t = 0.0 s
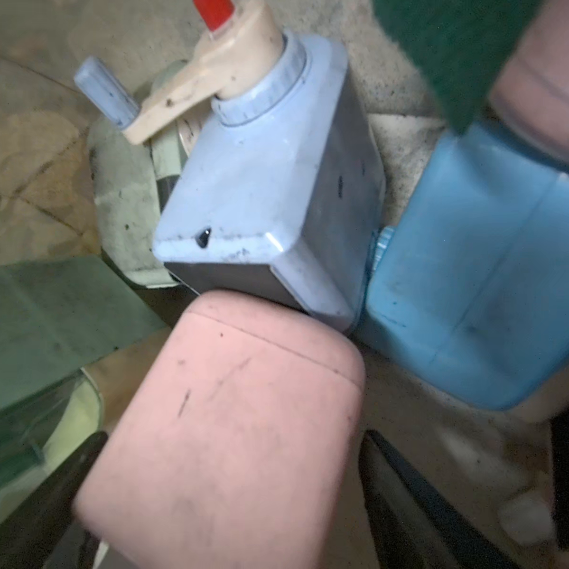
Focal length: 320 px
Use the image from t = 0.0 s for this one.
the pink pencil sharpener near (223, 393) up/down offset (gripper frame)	0.03 meters up
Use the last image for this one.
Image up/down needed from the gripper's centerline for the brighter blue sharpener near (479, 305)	Up
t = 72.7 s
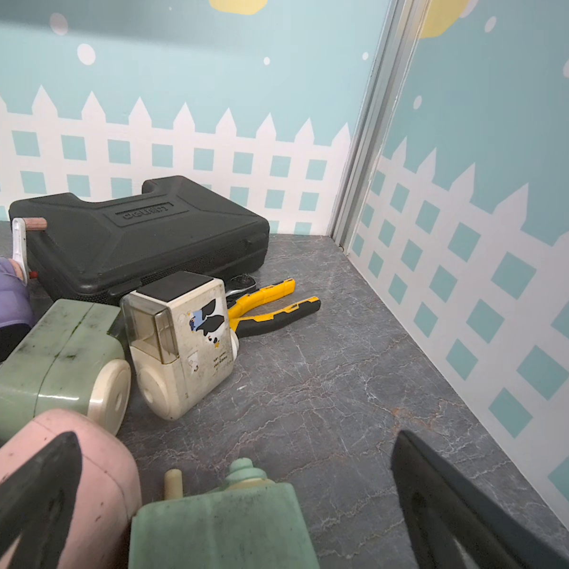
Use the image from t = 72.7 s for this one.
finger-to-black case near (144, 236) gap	0.26 meters
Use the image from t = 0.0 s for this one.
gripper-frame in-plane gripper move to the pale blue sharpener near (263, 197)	0.01 meters right; 0.07 meters up
